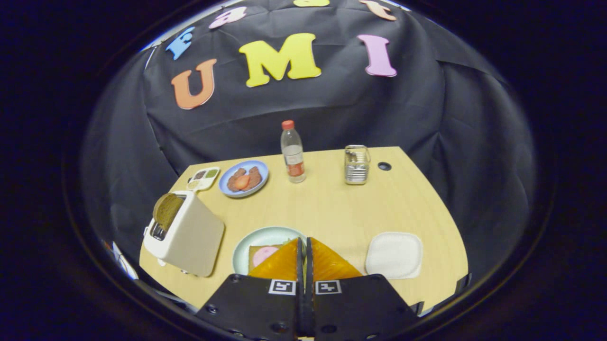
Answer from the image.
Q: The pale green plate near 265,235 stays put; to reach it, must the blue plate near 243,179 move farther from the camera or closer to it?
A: Closer.
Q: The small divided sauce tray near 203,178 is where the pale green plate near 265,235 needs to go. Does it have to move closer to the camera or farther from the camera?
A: Farther.
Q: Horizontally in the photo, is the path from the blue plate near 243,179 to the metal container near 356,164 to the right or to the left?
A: Right.
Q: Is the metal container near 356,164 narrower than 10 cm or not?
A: Yes.
